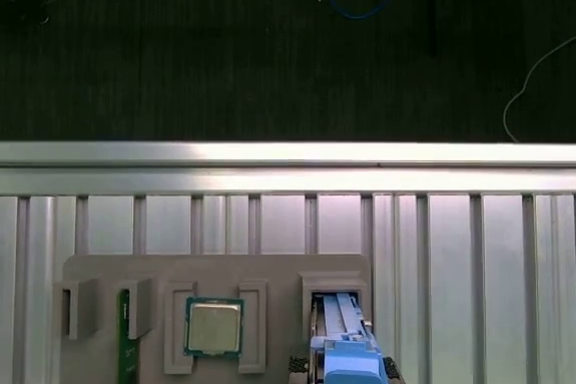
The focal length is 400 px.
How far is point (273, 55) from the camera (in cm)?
109.2
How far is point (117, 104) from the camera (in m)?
1.070
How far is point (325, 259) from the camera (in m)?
0.273
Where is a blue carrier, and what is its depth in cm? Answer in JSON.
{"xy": [353, 383], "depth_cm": 12.0}
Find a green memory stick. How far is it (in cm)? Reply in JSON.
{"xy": [124, 359], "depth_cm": 24.3}
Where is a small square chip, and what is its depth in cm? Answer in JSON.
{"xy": [212, 327], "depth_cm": 25.3}
